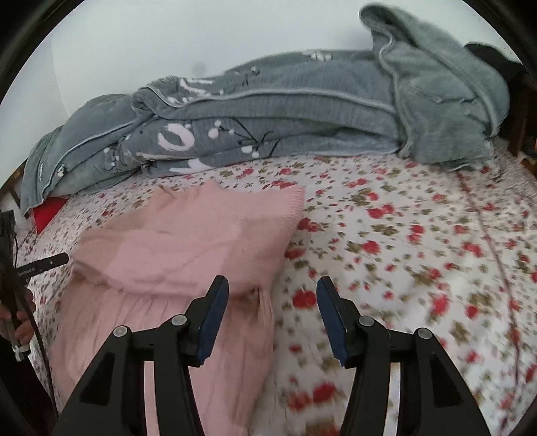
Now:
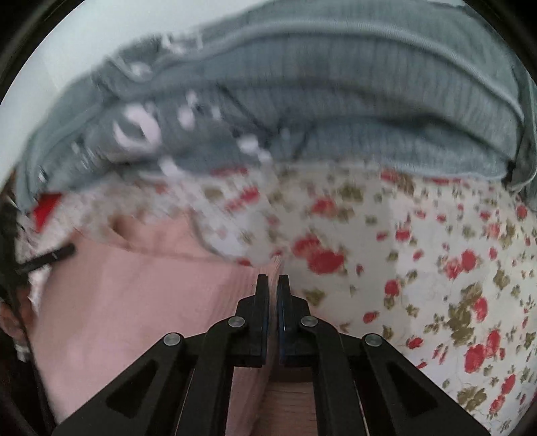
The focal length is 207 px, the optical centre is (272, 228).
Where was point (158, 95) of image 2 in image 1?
[194, 117]
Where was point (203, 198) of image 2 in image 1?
[220, 176]
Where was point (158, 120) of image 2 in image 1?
[194, 134]
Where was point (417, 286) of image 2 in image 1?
[331, 190]
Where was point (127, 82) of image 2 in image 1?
[166, 106]
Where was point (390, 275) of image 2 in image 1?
[317, 188]
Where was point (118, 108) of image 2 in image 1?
[161, 124]
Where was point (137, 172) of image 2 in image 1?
[168, 168]
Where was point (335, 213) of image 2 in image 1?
[290, 172]
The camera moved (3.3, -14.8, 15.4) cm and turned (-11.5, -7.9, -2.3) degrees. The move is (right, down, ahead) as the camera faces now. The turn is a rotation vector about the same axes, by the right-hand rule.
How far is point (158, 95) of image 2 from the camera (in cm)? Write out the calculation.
Match in image 1: (194, 117)
Lens distortion: too large to triangulate
Estimated depth ≈ 18.6 cm
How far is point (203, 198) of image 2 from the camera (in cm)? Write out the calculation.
Match in image 1: (220, 176)
Lens distortion: small
With the camera's turn undone = (220, 176) rotated by (11.5, 7.9, 2.3) degrees = (250, 129)
Shift in y = 129 - 198 = -69 px
Pixels from centre = 129 - 228 = -99 px
Depth = (focal length * move down - pixels from centre * move ahead) / shift = (207 * (-14.8) - (-99) * 15.4) / (-69) = (-3063.6 - (-1524.6)) / (-69) = -1539 / (-69) = 22.3 cm
